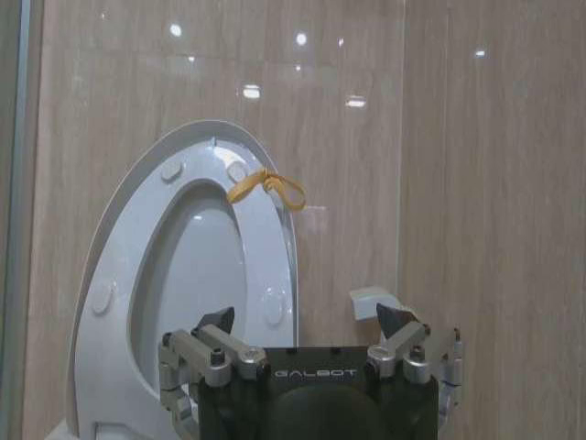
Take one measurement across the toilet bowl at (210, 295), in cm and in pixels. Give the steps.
Physical span ~ 37.9 cm
Opposite edges: (85, 268), (297, 315)
Span in the image = sqrt((297 - 85)**2 + (315 - 268)**2) = 217 px
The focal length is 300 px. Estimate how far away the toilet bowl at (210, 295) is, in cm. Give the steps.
Depth = focal length * physical span / span in the image = 300 * 37.9 / 217 = 52.4 cm
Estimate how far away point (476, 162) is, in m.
0.405
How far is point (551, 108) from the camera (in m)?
0.282
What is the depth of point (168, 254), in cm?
57.3
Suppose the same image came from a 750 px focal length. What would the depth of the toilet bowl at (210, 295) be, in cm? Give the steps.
Depth = focal length * physical span / span in the image = 750 * 37.9 / 217 = 131.0 cm
